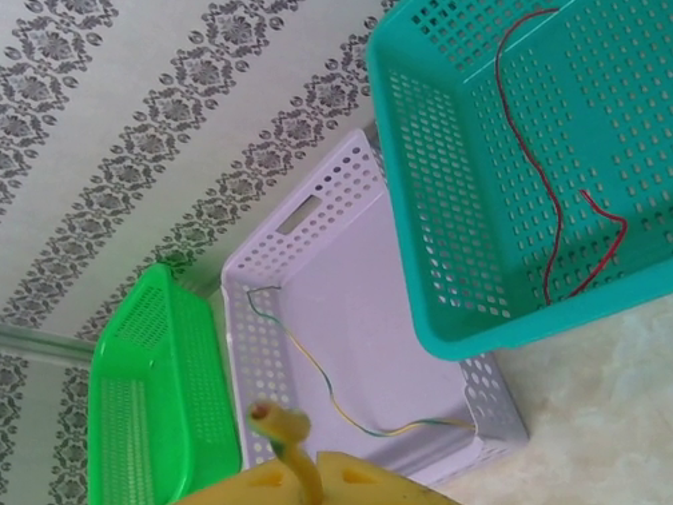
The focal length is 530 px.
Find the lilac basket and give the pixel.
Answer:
(343, 169)

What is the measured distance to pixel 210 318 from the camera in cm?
77.7

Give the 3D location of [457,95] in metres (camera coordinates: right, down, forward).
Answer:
(0.121, -0.158, 0.544)

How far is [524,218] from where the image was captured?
453mm

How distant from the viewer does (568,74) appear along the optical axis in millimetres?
471

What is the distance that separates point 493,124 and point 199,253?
482 mm

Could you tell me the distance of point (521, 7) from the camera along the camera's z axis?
50.1cm

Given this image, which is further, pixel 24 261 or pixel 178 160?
pixel 24 261

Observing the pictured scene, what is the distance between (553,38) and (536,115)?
0.08 m

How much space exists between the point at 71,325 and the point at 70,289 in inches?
4.60

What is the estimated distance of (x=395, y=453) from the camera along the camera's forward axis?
18.68 inches

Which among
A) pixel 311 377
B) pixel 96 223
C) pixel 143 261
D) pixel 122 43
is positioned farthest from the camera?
pixel 143 261

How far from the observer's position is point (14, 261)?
0.75 m

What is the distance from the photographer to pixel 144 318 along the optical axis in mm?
836

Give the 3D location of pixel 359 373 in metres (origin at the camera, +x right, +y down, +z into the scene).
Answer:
(0.024, 0.125, 0.538)

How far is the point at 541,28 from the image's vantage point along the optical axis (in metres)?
0.51

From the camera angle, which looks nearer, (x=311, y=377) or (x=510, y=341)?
(x=510, y=341)

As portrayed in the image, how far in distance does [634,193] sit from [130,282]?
715 millimetres

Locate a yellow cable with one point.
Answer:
[283, 425]
